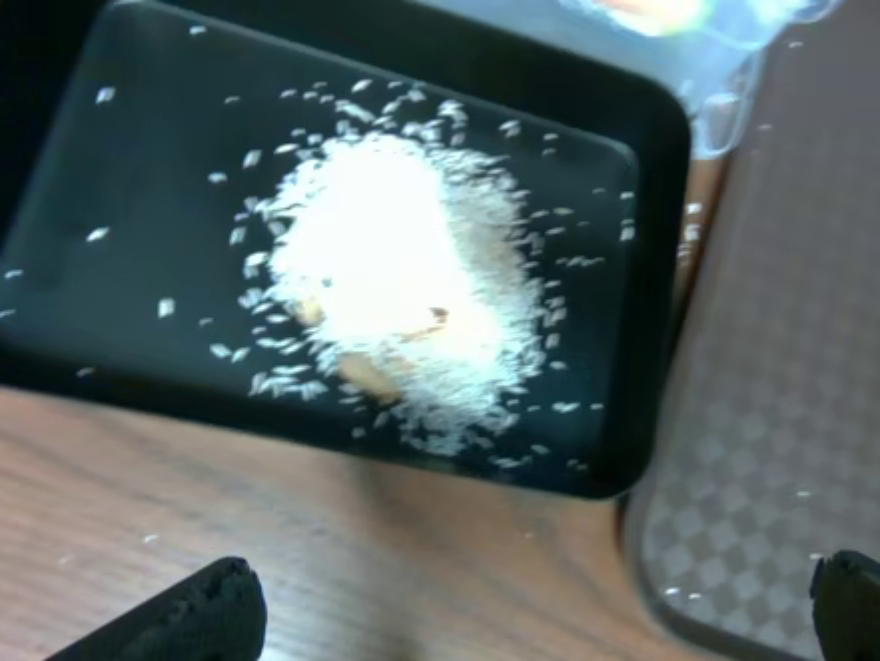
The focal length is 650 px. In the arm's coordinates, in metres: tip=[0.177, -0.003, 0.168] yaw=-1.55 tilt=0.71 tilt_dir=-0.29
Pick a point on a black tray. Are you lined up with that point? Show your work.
Black tray: at (52, 162)
Where the gripper would land, going straight down: (419, 532)
Offset right in the picture ≈ -0.153 m
Offset up in the picture ≈ 0.143 m
Picture right, in the arm's axes = (cos(yaw), sin(yaw)) = (cos(-1.55), sin(-1.55)) = (0.021, -1.000)
Picture up, in the arm's axes = (-sin(yaw), cos(yaw)) = (1.000, 0.021)
Move = offset right * picture right + offset up * picture up = -0.153 * (0.021, -1.000) + 0.143 * (1.000, 0.021) = (0.140, 0.156) m
Goal = tip + move = (0.177, -0.003) + (0.140, 0.156) = (0.317, 0.153) m
Distance to move = sqrt(0.140^2 + 0.156^2) = 0.210 m
Lined up (within 0.02 m)? 0.210 >= 0.02, so no
